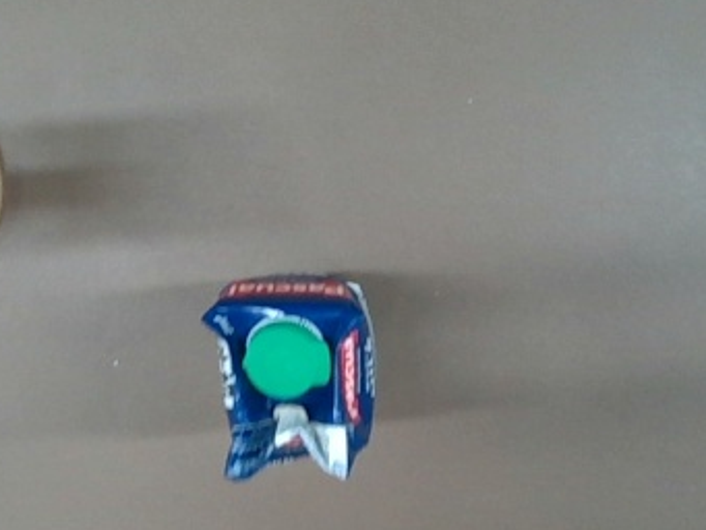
- quick q: point 206,301 under 27 centimeters from the cam?
(A) No
(B) Yes
- A
- How much is the distance from point 516,15 to point 32,224?
(A) 13.8 centimeters
(B) 32.8 centimeters
(C) 8.9 centimeters
(D) 21.3 centimeters
- B
- what is distance of point 305,315 to the camera
(A) 51.4 centimeters
(B) 32.8 centimeters
- B
- For this image, determine the depth of point 334,222.
(A) 51.3 centimeters
(B) 93.7 centimeters
- A
